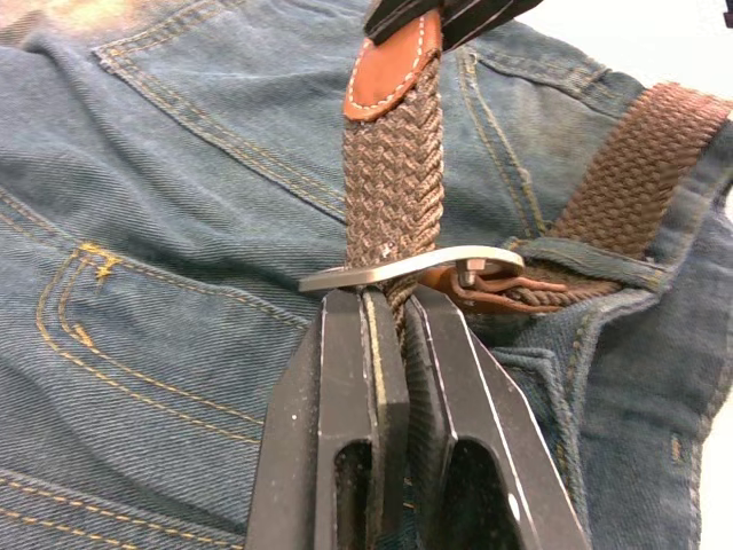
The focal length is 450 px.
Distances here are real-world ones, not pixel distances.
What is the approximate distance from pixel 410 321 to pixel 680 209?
0.421ft

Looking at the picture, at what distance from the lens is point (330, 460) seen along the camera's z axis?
0.055 meters

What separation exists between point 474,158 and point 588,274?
0.064m

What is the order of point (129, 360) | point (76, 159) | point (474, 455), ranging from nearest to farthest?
point (474, 455), point (129, 360), point (76, 159)

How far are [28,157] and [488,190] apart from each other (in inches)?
6.66

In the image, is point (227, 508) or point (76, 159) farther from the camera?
point (76, 159)

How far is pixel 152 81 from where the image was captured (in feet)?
0.629

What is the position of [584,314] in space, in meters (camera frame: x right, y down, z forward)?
(0.056, 0.010, 0.114)

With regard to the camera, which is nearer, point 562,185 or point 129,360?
point 129,360

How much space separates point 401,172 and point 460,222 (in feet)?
0.247

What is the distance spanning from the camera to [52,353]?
0.431 ft

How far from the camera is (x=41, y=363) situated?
130 millimetres

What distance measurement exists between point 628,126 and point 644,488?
0.414ft

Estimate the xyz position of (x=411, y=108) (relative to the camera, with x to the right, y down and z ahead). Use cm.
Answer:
(1.1, -3.7, 9.9)

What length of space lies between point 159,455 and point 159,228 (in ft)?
0.242

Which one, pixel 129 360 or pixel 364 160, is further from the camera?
pixel 129 360

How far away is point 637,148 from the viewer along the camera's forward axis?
156 millimetres

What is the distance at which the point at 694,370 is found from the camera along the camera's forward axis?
0.452ft

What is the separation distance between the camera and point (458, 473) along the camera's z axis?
6.1cm

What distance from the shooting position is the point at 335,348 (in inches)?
2.72

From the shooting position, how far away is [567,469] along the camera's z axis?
0.100 metres

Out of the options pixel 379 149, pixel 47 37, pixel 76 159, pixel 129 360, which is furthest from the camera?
pixel 47 37

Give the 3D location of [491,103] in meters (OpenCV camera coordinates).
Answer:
(0.058, -0.077, 0.202)
